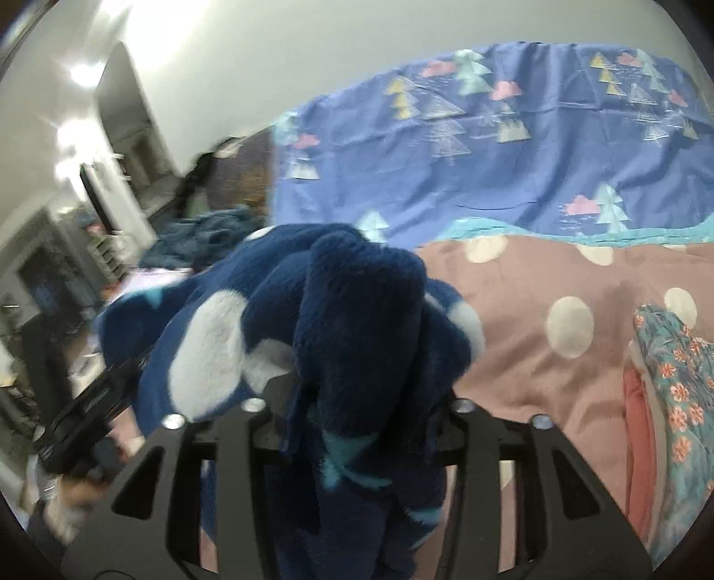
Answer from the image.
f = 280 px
[request] Of point (555,169) and point (346,76), which is a longer way from the camera?
[reply] Point (346,76)
[request] Between point (367,434) and point (485,263), what's the distance? I need it in centimetres.
[reply] 32.8 cm
[request] What's the range from the camera to point (197,116)? I need it in centimetres.
[reply] 102.8 cm
[request] Judging by depth only, is point (554,287) nearer to the viewer than point (549,113)? Write 1 for yes and 0 for no.
[reply] 1
